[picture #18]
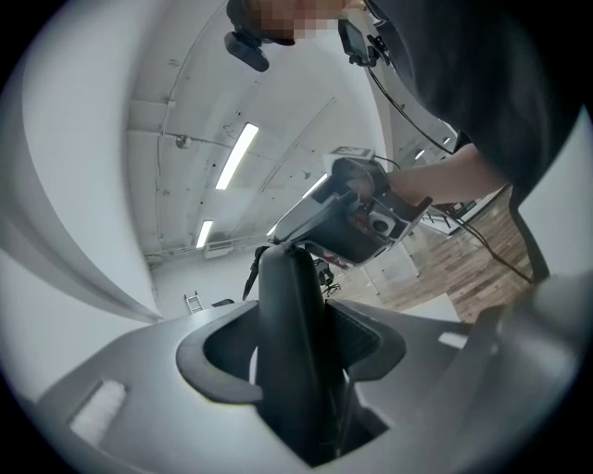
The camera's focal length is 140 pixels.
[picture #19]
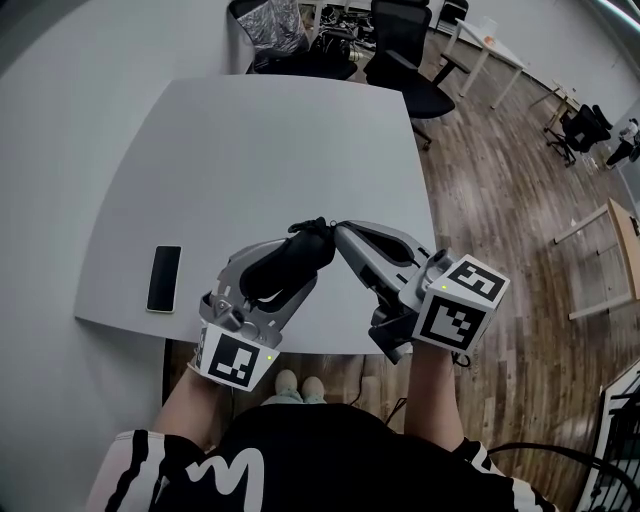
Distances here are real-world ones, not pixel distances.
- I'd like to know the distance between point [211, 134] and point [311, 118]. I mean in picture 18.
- 184 cm.
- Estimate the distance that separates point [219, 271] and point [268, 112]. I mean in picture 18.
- 444 cm.
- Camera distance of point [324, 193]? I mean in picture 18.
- 16 cm.
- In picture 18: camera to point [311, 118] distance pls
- 222 cm.
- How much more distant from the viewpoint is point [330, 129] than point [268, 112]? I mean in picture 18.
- 89 cm.
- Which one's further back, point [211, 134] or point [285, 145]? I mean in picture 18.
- Point [285, 145].
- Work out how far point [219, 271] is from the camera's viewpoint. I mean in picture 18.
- 417 cm.
